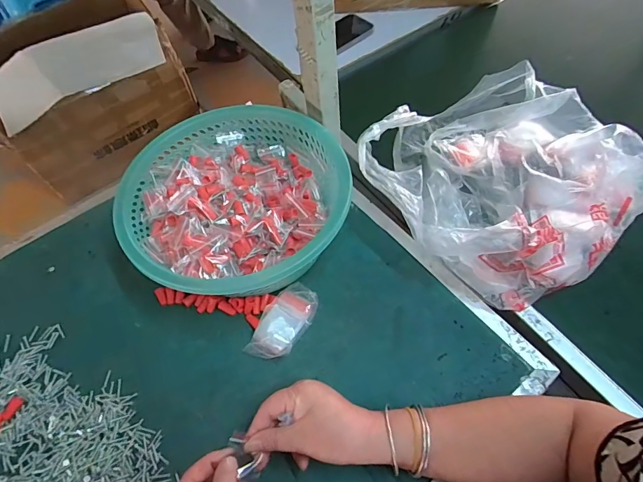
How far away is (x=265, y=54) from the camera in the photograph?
0.788 m

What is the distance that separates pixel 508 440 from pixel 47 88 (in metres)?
1.405

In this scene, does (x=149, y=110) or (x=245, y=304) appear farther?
(x=149, y=110)

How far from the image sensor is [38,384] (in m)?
0.476

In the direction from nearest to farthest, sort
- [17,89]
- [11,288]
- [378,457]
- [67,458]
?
[378,457] < [67,458] < [11,288] < [17,89]

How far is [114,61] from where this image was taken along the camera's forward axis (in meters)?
1.299

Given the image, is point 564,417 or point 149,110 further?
point 149,110

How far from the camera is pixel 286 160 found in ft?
1.877

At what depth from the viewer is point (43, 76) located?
115.7 centimetres

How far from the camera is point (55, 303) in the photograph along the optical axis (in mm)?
536

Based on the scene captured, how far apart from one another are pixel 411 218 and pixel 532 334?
19.9 centimetres

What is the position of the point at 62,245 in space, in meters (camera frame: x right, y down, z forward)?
(-0.367, 0.007, 0.584)

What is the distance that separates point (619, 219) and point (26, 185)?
2.024 m

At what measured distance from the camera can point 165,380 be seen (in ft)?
1.538

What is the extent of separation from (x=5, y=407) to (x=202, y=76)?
5.701ft

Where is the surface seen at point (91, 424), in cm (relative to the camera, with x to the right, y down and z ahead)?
(-24.9, 19.9, 44.5)

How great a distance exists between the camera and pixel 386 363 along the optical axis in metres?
0.461

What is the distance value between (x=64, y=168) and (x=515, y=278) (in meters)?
1.520

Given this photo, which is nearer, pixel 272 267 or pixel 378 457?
pixel 378 457

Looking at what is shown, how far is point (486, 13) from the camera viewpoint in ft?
2.677

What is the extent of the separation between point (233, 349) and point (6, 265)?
0.361m

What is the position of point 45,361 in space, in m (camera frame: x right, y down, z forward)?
(-0.329, 0.144, 0.492)

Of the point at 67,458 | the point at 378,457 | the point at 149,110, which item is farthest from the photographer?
the point at 149,110
